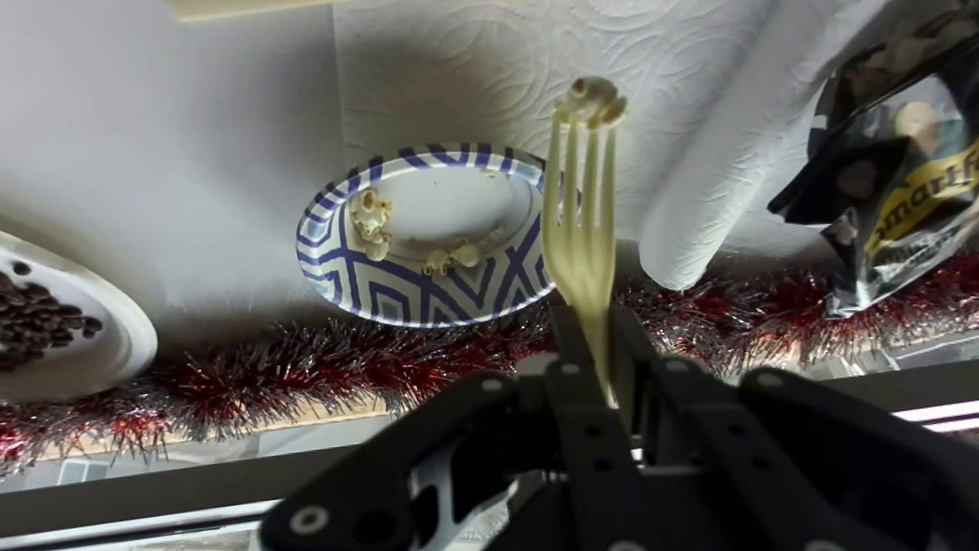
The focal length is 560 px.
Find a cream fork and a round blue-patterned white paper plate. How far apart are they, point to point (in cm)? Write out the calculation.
Cream fork: at (579, 236), depth ≈ 16.9 cm
Round blue-patterned white paper plate: at (460, 188), depth ≈ 30.0 cm
Difference across the image ≈ 5.6 cm
Depth difference = 30.0 - 16.9 = 13.1 cm
Distance = sqrt(difference across the image^2 + depth difference^2) = sqrt(5.6^2 + 13.1^2) = 14.2 cm
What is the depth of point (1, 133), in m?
0.240
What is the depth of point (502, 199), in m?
0.311
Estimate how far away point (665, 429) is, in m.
0.121
